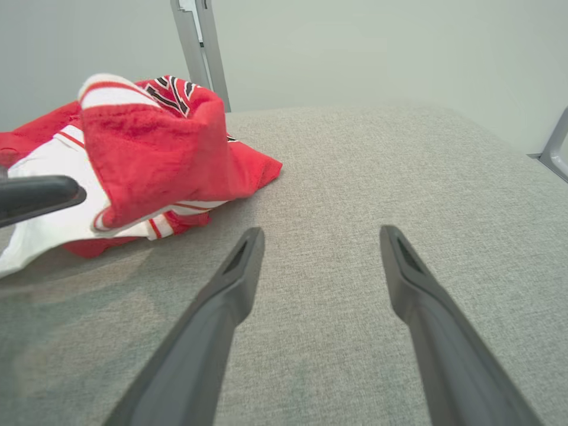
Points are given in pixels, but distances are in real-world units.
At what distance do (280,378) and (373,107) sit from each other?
39.5 cm

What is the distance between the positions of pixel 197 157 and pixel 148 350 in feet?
0.368

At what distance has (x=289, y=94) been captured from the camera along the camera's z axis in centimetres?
71.6

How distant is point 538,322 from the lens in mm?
164

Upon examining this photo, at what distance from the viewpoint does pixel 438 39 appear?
642mm

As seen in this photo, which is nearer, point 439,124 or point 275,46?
point 439,124

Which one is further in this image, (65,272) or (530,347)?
(65,272)

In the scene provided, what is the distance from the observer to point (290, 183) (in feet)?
0.895

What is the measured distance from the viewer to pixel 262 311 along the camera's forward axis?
0.596ft

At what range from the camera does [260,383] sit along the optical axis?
15.5cm

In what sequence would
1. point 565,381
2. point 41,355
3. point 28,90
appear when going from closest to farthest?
point 565,381 → point 41,355 → point 28,90

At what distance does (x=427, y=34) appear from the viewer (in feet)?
2.085

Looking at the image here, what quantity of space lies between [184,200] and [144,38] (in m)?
0.621

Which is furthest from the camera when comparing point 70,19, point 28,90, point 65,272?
point 28,90

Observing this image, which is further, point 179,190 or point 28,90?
point 28,90

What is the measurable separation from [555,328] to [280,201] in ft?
0.688

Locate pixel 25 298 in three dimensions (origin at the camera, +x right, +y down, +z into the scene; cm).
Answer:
(-16.7, 5.5, 19.8)

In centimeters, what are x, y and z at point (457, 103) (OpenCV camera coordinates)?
(46.3, -29.5, 73.6)

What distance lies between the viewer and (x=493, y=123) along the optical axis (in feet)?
2.530

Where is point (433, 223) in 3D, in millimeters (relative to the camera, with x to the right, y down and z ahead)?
(122, 9, 227)

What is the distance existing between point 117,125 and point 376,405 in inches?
7.31

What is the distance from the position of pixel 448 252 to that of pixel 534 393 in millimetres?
95

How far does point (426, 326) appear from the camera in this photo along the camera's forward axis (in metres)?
0.067
